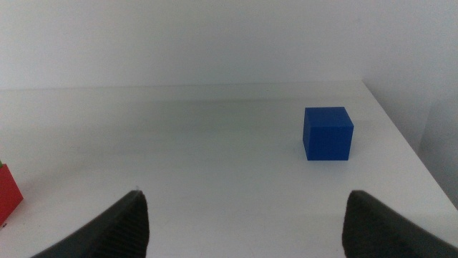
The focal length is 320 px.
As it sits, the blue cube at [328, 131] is 56 mm tall.
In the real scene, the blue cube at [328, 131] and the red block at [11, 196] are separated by 365 mm, point to point.
